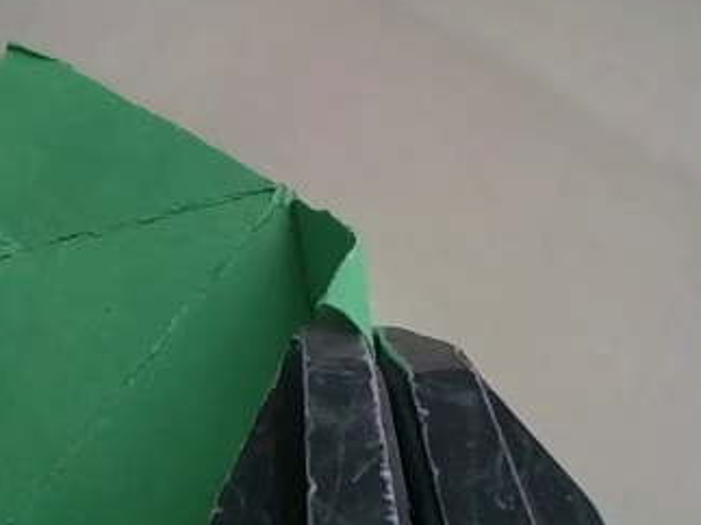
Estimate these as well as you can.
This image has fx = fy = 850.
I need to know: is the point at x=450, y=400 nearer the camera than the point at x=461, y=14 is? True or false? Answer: true
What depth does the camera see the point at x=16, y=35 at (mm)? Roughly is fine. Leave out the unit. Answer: 187
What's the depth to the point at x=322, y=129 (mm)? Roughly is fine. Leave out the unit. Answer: 153
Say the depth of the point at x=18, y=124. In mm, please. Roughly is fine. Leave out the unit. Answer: 169
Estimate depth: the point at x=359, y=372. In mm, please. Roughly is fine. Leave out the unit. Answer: 78
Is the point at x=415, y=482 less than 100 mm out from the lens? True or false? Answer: true
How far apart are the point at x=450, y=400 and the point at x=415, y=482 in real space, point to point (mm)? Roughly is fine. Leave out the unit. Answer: 9
